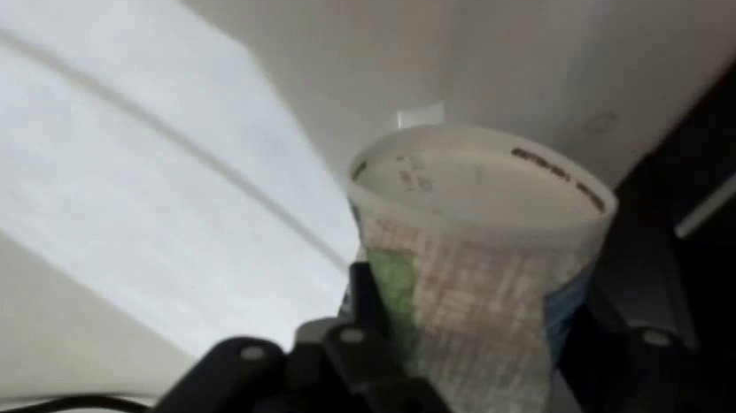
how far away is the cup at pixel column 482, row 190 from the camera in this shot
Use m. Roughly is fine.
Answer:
Depth: 0.16 meters.
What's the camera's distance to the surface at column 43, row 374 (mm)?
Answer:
It's roughly 435 millimeters from the lens.
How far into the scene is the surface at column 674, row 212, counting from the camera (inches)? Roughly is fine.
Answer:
The camera is 9 inches from the surface at column 674, row 212.
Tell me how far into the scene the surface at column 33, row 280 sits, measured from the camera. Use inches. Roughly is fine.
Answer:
About 13 inches from the camera.
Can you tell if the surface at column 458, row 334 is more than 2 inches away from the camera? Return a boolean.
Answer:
true
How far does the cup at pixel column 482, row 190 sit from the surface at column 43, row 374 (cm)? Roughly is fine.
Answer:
Straight line: 39 centimeters.
